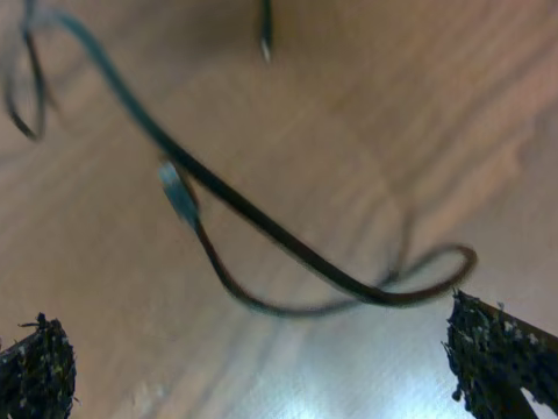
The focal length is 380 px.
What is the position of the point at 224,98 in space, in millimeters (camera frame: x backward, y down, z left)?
(-256, -76, 37)

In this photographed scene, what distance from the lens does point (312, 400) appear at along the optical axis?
10.43 inches

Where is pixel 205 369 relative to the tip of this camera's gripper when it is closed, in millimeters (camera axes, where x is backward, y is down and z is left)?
(-174, 81, 45)

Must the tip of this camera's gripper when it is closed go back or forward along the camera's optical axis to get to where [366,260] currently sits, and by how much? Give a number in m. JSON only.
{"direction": "forward", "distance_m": 0.163}

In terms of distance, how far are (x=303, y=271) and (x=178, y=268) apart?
3.50 inches

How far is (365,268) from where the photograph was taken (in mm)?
258

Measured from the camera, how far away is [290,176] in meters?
0.257

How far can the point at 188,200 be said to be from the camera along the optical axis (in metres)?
0.261

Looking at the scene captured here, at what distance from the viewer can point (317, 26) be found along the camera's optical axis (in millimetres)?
250

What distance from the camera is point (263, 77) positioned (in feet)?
0.834

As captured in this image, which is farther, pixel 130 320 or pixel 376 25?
pixel 130 320

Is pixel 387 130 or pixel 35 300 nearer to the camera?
pixel 387 130

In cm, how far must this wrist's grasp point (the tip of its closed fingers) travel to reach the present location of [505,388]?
5.4

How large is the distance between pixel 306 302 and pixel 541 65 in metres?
0.209

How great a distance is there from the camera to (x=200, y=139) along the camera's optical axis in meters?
0.259

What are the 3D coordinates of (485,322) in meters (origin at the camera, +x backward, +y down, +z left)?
(-0.081, 0.023, -0.042)

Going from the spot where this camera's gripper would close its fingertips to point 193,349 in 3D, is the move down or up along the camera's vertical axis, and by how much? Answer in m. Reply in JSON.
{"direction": "down", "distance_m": 0.067}

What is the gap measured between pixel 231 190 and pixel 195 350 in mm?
119

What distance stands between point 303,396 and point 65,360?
0.208 meters

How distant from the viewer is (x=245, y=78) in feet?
0.836

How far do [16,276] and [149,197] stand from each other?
4.92 inches

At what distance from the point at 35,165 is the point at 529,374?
1.006 ft

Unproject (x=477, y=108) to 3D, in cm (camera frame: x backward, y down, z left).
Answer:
(-24.8, -6.4, -12.5)

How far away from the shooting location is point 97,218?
266 mm
